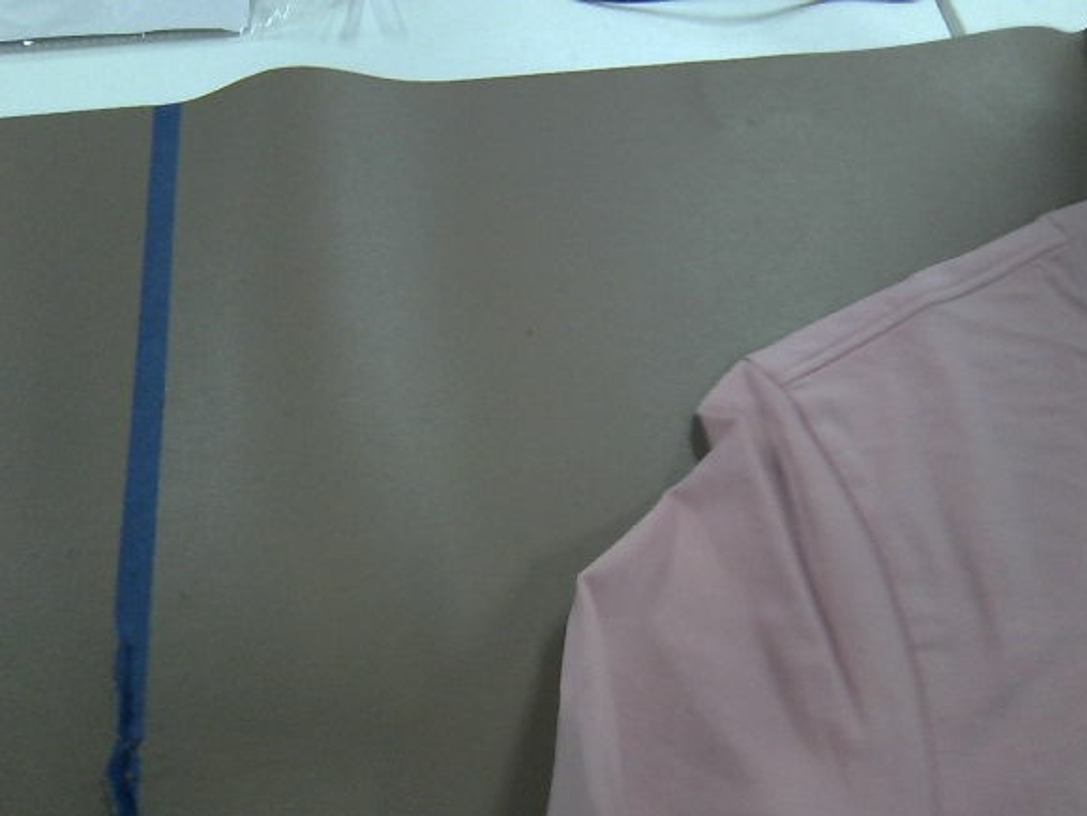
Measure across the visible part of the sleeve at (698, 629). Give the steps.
Actual size ≈ 10.1 cm
Edge pixels: (568, 629), (902, 629)
Size in the image = 902 - 568 = 334 px
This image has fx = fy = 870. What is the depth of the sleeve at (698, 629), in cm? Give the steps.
Distance = focal length × actual size / size in the image = 870 × 10.1 / 334 = 26.3 cm
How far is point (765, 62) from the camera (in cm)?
35.5
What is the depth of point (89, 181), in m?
0.326
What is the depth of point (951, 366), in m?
0.299
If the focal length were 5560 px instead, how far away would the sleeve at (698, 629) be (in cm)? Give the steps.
Distance = focal length × actual size / size in the image = 5560 × 10.1 / 334 = 168.1 cm
